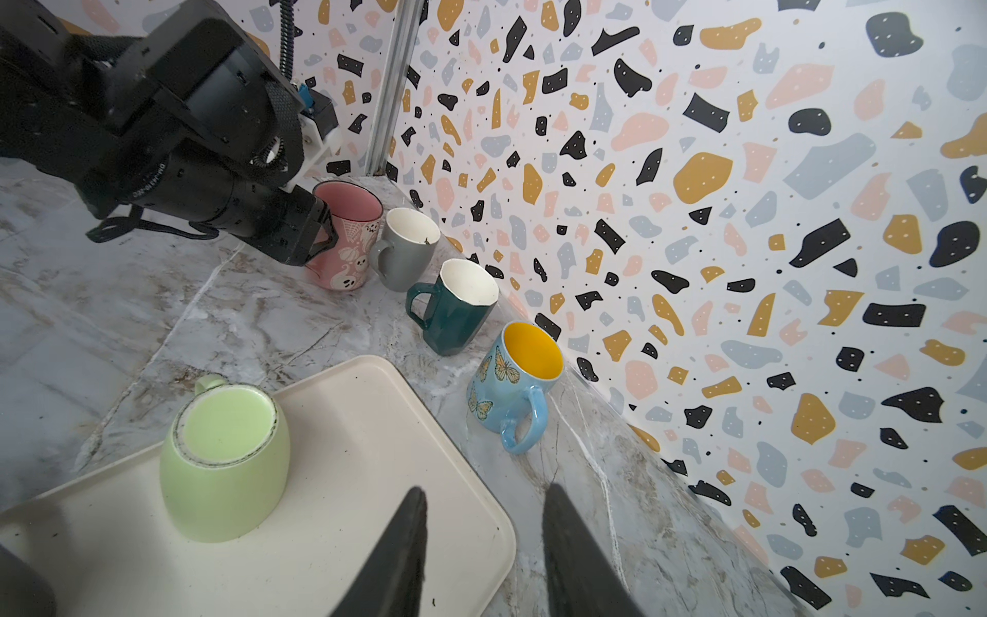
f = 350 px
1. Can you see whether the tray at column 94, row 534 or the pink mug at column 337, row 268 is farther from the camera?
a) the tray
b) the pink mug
b) the pink mug
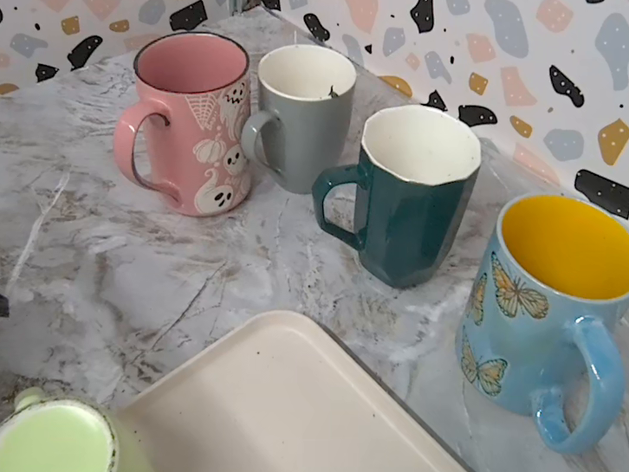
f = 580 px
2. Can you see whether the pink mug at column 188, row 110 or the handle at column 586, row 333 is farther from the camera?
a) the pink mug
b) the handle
a) the pink mug
